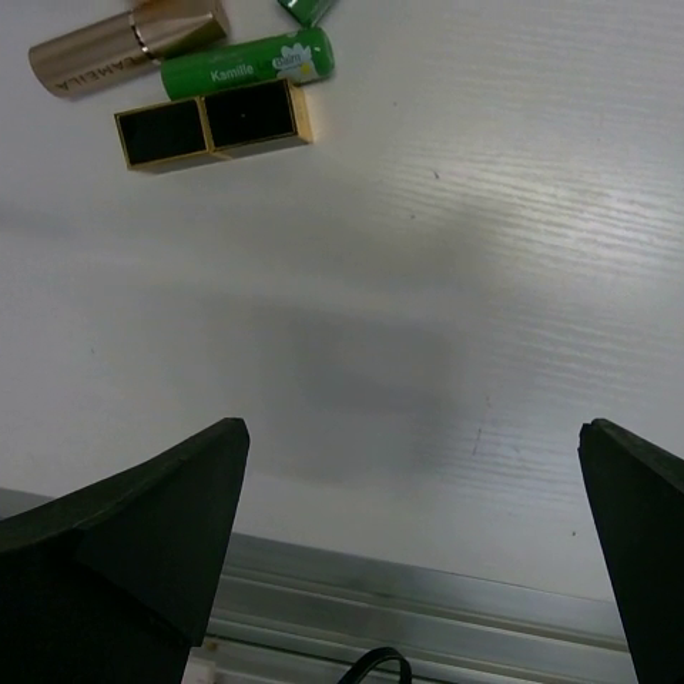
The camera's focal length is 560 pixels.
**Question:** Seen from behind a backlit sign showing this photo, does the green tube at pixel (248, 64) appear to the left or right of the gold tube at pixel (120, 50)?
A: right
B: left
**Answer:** B

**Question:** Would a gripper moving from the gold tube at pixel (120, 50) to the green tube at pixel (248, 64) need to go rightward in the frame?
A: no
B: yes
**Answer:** B

